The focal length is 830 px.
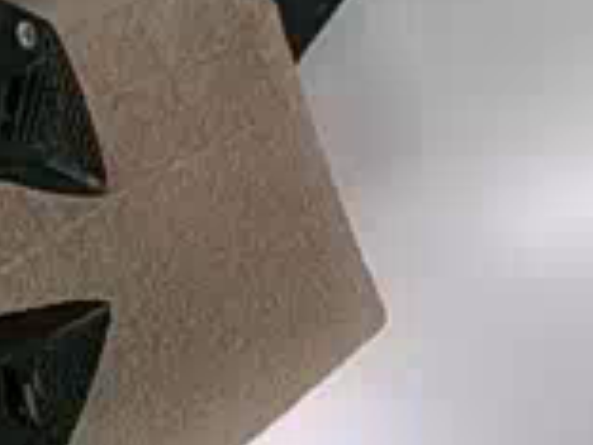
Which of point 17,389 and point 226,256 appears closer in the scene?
point 17,389

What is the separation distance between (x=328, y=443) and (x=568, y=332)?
24.8cm

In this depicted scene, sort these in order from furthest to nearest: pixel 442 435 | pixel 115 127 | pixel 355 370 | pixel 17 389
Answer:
pixel 442 435 > pixel 355 370 > pixel 115 127 > pixel 17 389

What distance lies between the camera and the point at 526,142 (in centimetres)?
52.6

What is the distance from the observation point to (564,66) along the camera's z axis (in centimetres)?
55.6

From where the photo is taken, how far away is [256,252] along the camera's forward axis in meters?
0.30

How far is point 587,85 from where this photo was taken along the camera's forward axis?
1.904 ft

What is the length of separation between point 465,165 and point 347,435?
17.2cm

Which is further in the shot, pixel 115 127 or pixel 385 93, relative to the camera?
pixel 385 93

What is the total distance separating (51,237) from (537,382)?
38.8cm

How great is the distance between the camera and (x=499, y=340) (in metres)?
0.52

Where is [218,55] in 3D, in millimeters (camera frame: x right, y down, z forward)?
(-25, -56, 283)

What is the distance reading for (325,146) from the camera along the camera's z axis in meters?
0.40

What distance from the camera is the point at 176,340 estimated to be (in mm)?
286

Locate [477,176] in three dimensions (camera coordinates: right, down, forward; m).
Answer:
(0.110, -0.028, 0.492)

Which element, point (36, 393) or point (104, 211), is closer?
point (36, 393)

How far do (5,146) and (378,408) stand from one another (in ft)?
1.00

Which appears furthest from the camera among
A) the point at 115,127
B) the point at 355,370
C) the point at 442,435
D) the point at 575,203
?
the point at 575,203

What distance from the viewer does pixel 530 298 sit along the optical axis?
54.0 centimetres

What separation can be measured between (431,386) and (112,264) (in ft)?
0.82

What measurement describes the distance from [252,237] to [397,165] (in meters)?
0.16

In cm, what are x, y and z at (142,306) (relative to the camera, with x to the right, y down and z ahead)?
(-5.0, 2.8, 27.9)

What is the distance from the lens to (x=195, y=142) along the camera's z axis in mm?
283
